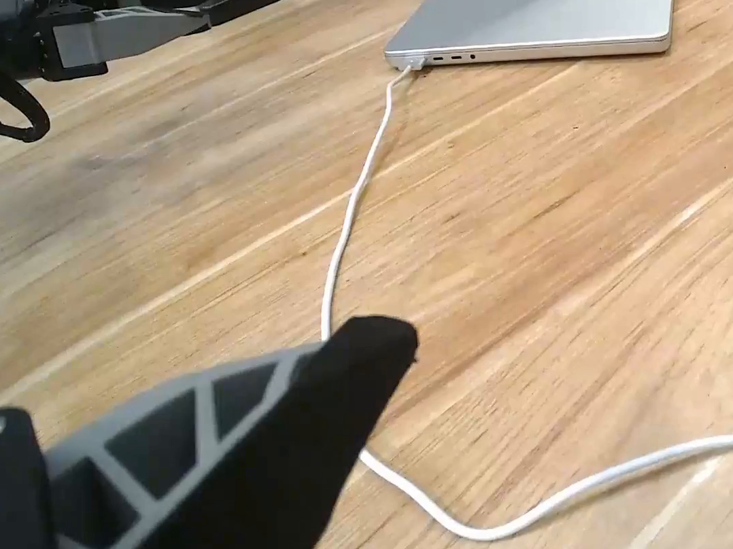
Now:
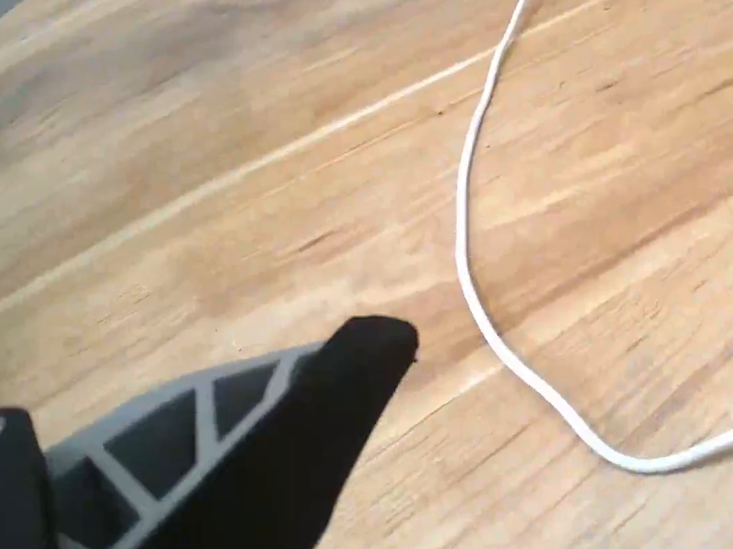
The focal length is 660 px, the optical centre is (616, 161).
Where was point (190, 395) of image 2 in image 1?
on the gripper
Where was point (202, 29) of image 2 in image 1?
[77, 186]
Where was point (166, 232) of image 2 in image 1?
[60, 381]
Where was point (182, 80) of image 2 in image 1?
[61, 237]
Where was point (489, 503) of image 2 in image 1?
out of view
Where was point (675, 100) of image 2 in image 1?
[510, 225]
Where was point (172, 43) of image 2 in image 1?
[49, 200]
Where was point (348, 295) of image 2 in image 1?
hidden
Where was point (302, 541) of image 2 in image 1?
on the gripper
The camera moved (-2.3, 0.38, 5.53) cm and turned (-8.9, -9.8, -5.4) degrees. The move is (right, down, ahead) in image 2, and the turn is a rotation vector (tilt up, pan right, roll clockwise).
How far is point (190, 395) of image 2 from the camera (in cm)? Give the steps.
In image 1: it moves with the camera, so can't triangulate
Estimated depth: about 7.5 cm
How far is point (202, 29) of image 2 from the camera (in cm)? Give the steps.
In image 1: (77, 186)
Lens distortion: too large to triangulate
Estimated depth: about 42.9 cm
